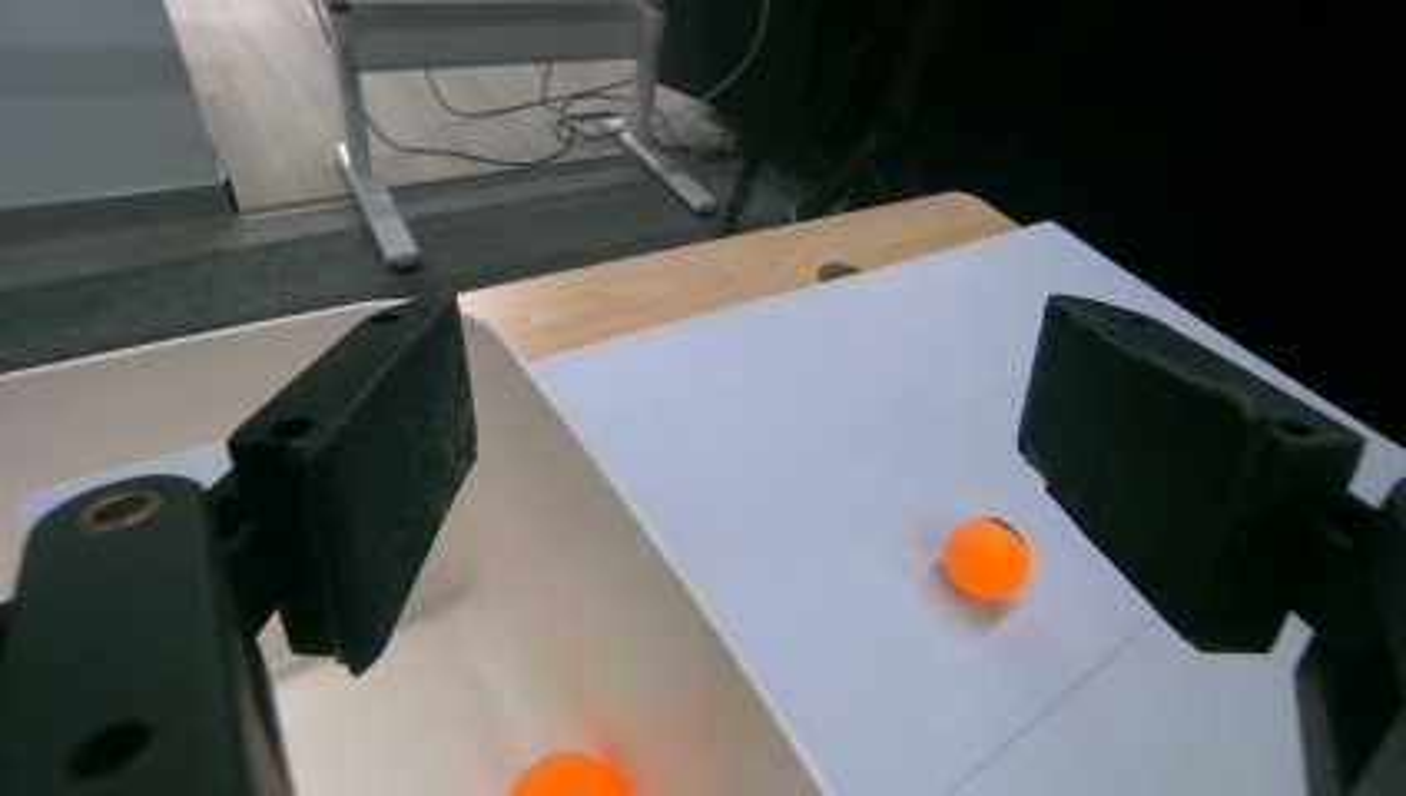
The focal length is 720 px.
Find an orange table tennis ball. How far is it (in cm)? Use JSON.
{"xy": [983, 548], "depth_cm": 34.2}
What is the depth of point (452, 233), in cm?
167.6
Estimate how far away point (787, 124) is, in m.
1.948
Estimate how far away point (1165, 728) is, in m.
0.328
